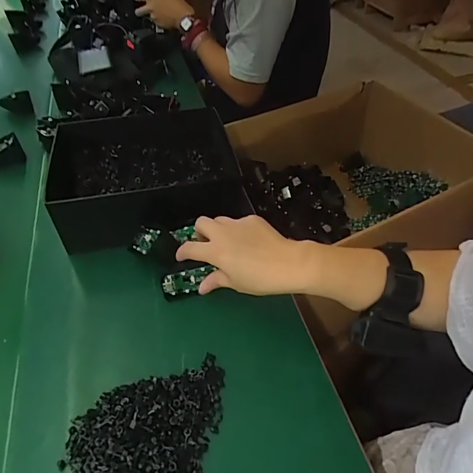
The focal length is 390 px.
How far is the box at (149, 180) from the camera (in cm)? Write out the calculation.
Edge pixels: (44, 195), (238, 163)
True span ≈ 27.6 cm
Apparent span = √((238 − 44)² + (195 − 163)²) = 197 px
Distance = focal length × true span ÷ apparent span = 390 × 27.6 ÷ 197 = 54.6 cm
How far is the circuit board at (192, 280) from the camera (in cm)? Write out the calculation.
Edge pixels: (161, 282), (215, 270)
True span ≈ 6.3 cm
Apparent span = √((215 − 161)² + (282 − 270)²) = 55 px
Distance = focal length × true span ÷ apparent span = 390 × 6.3 ÷ 55 = 44.7 cm
